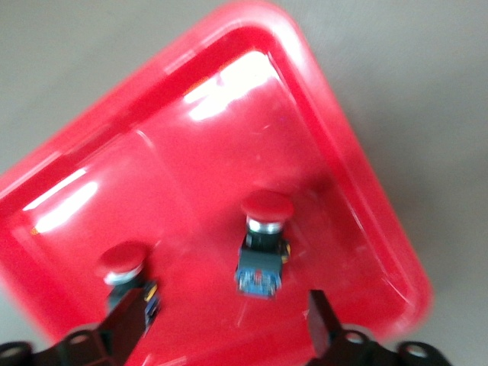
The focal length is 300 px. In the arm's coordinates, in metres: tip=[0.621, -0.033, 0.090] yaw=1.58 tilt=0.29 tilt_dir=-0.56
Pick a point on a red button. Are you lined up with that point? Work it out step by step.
Red button: at (267, 206)
Going straight down, the gripper lands at: (246, 239)
Error right in the image ≈ 0.015 m
Error up in the image ≈ 0.025 m
Image right, in the arm's axes = (cos(yaw), sin(yaw)) = (cos(1.58), sin(1.58)) = (-0.009, 1.000)
Image up, in the arm's axes = (-sin(yaw), cos(yaw)) = (-1.000, -0.009)
Move = error right · image right + error up · image up = 0.015 · (-0.009, 1.000) + 0.025 · (-1.000, -0.009) = (-0.025, 0.015) m
New position = tip + move = (0.621, -0.033) + (-0.025, 0.015) = (0.596, -0.018) m
Length of the move = √((-0.025)² + 0.015²) = 0.029 m
Lined up (within 0.02 m)? 0.029 ≥ 0.02, so no
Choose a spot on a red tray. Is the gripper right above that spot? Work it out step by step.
Red tray: at (232, 113)
Going straight down, the gripper lands at: (246, 239)
Error right in the image ≈ -0.013 m
Error up in the image ≈ 0.091 m
Image right, in the arm's axes = (cos(yaw), sin(yaw)) = (cos(1.58), sin(1.58)) = (-0.009, 1.000)
Image up, in the arm's axes = (-sin(yaw), cos(yaw)) = (-1.000, -0.009)
Move = error right · image right + error up · image up = -0.013 · (-0.009, 1.000) + 0.091 · (-1.000, -0.009) = (-0.091, -0.014) m
New position = tip + move = (0.621, -0.033) + (-0.091, -0.014) = (0.530, -0.047) m
Length of the move = √((-0.091)² + (-0.014)²) = 0.092 m
Lined up (within 0.02 m)? 0.092 ≥ 0.02, so no
